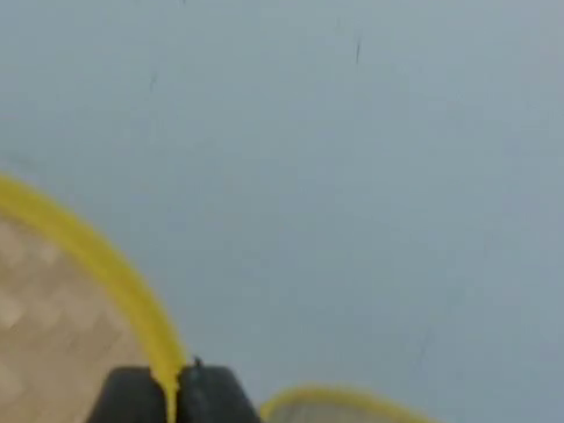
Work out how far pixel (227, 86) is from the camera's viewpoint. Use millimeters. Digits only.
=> 604
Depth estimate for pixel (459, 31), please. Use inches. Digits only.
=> 24.0
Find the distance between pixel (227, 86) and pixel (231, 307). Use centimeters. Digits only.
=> 14.1
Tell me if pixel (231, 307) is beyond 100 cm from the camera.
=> no
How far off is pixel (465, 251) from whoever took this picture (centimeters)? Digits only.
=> 66.0
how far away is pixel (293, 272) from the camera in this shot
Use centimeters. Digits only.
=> 65.1
